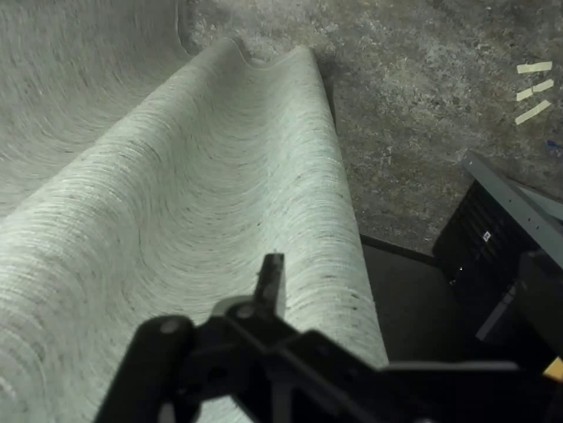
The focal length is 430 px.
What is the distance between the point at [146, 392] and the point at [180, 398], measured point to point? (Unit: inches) 0.7 in
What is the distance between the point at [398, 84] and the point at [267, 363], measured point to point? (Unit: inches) 49.8 in
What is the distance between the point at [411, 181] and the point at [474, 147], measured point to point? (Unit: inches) 8.6 in
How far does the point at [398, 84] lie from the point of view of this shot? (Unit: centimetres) 124.2 cm
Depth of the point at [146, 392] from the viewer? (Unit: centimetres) 8.8 cm
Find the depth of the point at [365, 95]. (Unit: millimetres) 1262 mm
